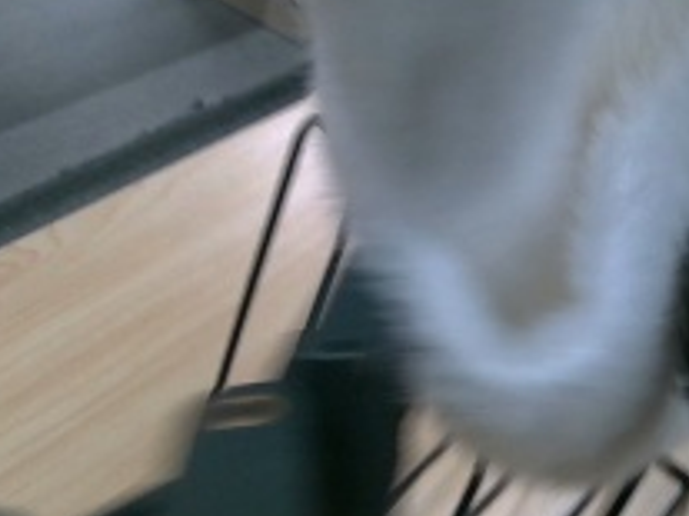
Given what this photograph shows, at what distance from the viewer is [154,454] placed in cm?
33.9

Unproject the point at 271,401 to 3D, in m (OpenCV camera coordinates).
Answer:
(-0.007, 0.014, 0.072)

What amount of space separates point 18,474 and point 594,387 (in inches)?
12.23

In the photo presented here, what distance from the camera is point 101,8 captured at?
1894mm

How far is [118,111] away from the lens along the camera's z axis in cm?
157.0

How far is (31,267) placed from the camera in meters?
0.427

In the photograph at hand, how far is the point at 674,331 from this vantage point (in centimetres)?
9.0

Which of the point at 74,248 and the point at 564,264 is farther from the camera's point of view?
the point at 74,248

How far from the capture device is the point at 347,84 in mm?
98

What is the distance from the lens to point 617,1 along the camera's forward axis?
0.095m

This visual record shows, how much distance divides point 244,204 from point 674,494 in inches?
11.44

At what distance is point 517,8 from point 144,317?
1.094 ft

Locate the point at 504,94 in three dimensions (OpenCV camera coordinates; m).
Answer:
(0.022, -0.022, 0.096)

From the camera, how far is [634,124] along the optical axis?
98 millimetres

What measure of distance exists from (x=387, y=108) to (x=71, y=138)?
4.999 ft

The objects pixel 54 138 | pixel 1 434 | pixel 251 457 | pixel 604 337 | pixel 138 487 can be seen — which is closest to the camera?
pixel 251 457

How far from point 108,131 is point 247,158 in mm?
1119

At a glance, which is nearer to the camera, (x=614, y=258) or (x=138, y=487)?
(x=614, y=258)

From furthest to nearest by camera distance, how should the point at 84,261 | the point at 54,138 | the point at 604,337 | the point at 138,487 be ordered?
1. the point at 54,138
2. the point at 84,261
3. the point at 138,487
4. the point at 604,337

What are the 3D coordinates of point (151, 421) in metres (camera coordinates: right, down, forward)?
(-0.085, 0.074, 0.351)

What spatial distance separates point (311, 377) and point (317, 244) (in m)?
0.353

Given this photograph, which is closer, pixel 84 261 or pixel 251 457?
pixel 251 457

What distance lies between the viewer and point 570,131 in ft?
0.325
